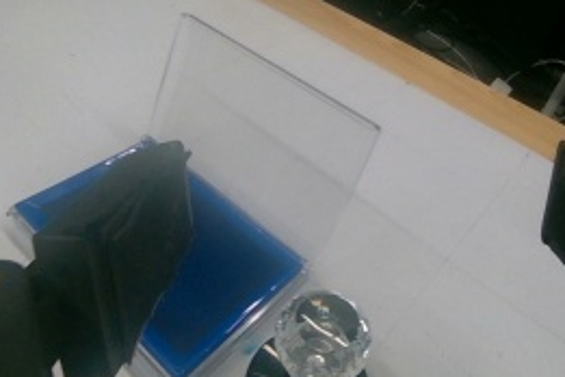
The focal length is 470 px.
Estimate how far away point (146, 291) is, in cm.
7.5
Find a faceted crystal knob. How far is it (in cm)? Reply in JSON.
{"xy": [323, 339], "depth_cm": 16.0}
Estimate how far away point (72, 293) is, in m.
0.06
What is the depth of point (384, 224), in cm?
30.0
